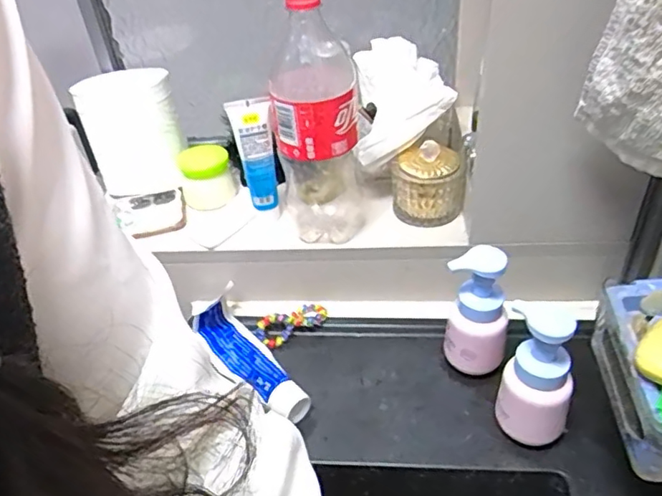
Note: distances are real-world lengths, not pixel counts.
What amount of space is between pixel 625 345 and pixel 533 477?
0.16 metres

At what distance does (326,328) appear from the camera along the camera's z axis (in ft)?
2.02

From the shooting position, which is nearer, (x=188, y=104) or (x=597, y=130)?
(x=597, y=130)

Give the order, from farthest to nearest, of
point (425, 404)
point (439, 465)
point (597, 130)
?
point (425, 404) > point (439, 465) > point (597, 130)

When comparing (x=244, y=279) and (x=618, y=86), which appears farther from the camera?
(x=244, y=279)

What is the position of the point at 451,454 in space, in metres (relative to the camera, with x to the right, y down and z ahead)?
(0.107, 0.182, 0.496)

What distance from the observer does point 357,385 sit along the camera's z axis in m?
0.56

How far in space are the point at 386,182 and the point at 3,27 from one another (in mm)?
498

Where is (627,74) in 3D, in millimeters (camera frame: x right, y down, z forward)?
(200, -117, 378)

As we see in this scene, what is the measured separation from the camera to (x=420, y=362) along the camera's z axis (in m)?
0.58

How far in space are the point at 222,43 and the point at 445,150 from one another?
11.67 inches

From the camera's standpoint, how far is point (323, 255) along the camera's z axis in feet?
1.96

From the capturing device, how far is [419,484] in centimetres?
49.8

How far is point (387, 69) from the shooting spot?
62.2cm

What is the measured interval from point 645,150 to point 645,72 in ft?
0.21

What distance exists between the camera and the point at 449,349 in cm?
54.5

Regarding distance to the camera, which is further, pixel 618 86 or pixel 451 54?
pixel 451 54

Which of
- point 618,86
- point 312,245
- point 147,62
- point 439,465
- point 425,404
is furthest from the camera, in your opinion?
point 147,62

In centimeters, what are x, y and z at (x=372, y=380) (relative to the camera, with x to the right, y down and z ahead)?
(4.1, 13.3, 56.3)

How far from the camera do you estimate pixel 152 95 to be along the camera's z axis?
24.85 inches

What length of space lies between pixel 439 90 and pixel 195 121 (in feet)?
1.06

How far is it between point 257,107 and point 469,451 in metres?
0.38

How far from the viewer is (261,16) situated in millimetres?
630
